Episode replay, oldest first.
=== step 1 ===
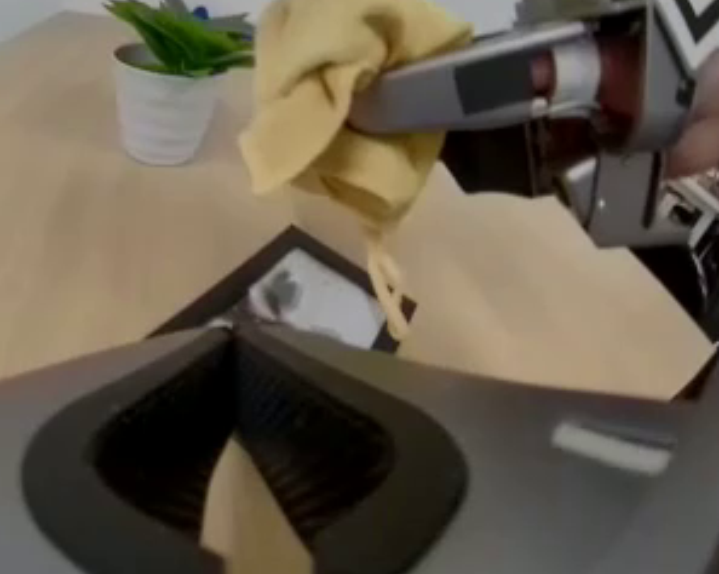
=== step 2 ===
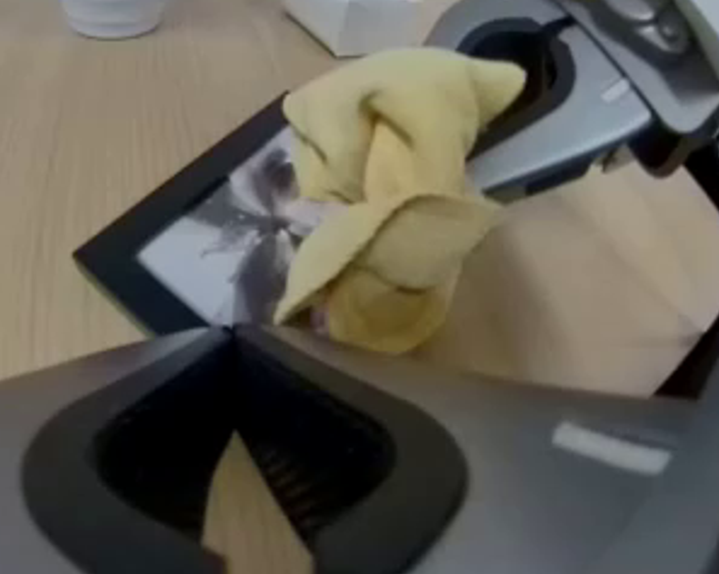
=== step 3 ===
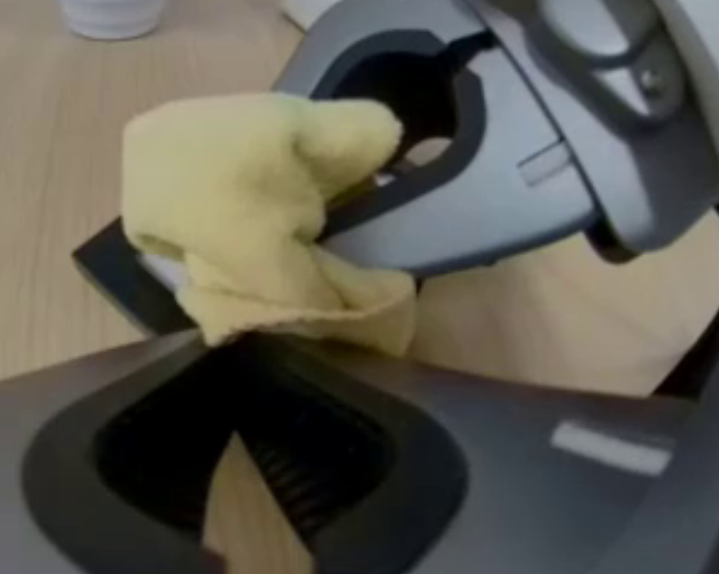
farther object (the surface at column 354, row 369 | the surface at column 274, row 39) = the surface at column 274, row 39
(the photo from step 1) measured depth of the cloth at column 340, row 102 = 11.6 centimetres
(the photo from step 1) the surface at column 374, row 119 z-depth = 14.0 centimetres
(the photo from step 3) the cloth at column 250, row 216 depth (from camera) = 7.4 centimetres
